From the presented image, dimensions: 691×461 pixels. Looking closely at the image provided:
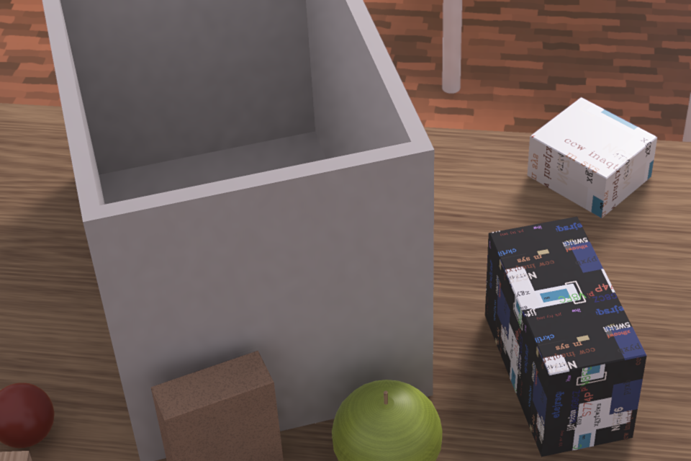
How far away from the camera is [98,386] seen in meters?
0.954

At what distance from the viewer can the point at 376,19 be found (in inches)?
90.78

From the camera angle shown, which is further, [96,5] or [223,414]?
[96,5]

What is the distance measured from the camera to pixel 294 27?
3.478 feet

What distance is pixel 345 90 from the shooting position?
96.2 centimetres

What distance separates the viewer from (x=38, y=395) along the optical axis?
0.903 meters

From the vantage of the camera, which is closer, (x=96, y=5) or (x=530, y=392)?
(x=530, y=392)

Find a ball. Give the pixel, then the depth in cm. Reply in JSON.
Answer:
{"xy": [24, 415], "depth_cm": 89.1}

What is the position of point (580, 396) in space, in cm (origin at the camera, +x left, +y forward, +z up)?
(-14.6, 86.0, -10.3)

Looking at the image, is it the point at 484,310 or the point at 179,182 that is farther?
the point at 179,182

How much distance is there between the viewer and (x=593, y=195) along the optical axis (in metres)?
1.045

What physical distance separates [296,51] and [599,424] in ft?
1.255

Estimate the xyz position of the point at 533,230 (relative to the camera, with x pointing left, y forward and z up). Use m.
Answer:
(-0.126, 0.927, 0.000)

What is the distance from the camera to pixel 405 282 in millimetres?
853

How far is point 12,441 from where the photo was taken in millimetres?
897

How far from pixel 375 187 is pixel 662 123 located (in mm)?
1381

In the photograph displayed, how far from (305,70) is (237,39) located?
0.065 m

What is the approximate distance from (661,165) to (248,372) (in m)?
0.425
